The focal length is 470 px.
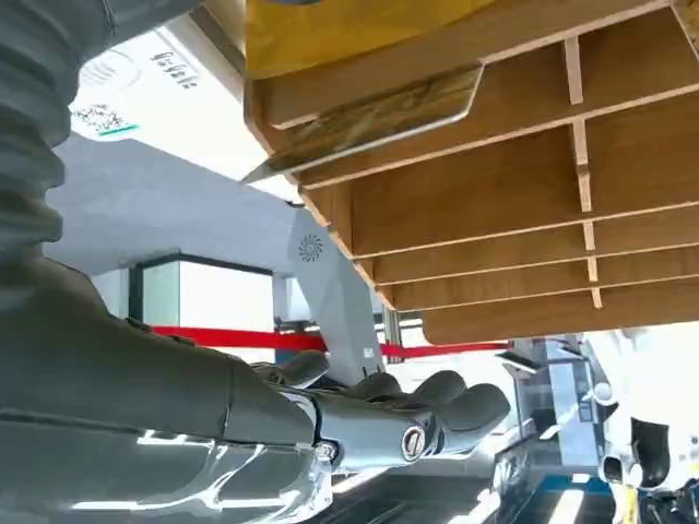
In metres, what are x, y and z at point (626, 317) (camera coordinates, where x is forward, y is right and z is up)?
(0.217, 0.133, -0.026)

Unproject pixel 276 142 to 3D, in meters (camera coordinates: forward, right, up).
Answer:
(0.167, -0.025, 0.042)

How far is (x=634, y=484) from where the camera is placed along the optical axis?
1609 millimetres

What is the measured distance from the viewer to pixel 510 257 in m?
0.207

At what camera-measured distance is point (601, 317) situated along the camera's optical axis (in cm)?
22.3

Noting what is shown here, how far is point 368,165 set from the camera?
6.66 inches

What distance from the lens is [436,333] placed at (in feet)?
0.866

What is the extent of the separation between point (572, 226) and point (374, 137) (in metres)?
0.133

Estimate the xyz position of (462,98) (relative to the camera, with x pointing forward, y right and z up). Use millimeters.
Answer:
(98, 24, 34)

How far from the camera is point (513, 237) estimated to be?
208mm

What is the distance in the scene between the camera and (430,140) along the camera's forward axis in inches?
6.24

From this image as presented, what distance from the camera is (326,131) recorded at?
129 millimetres

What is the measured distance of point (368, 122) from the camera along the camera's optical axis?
0.379ft

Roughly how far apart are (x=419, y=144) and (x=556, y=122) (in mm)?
44
